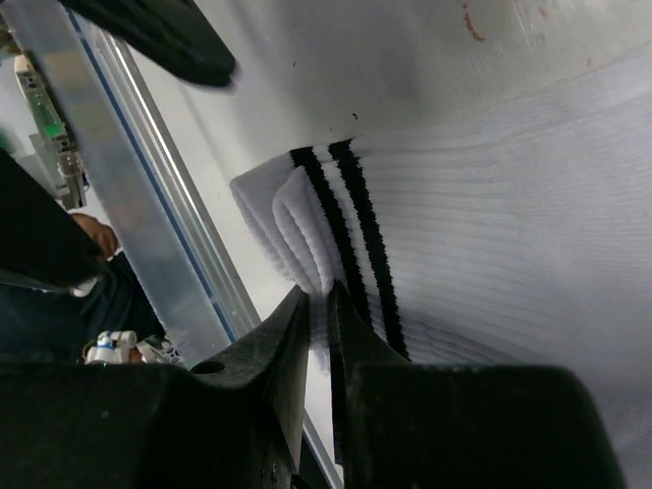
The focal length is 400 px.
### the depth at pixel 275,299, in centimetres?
The depth is 23.1 cm.

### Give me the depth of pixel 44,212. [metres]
0.096 m from the camera.

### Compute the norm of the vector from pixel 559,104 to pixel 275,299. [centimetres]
About 18.4 cm, straight-line.

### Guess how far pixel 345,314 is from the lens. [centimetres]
Somewhere near 11.0 cm.

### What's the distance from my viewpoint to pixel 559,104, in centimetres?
The depth is 7.4 cm.

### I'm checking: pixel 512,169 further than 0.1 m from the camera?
no

